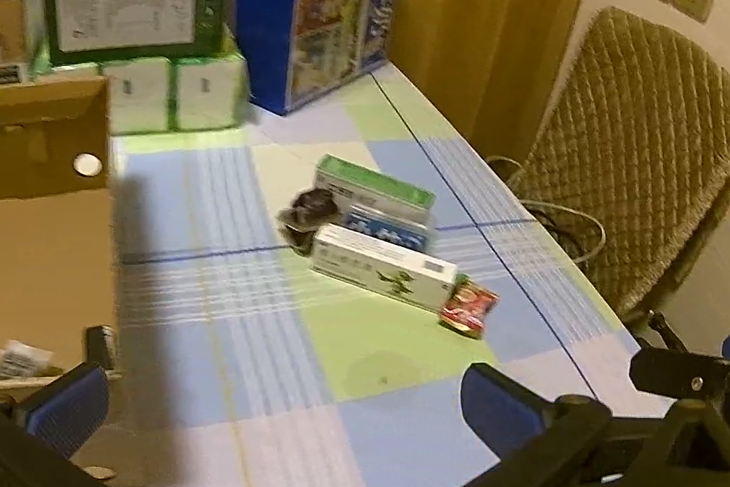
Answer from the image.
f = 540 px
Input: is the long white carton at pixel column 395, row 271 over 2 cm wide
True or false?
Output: True.
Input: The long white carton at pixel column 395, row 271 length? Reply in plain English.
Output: That's around 12.7 cm.
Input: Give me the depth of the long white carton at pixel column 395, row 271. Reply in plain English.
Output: About 45.9 cm.
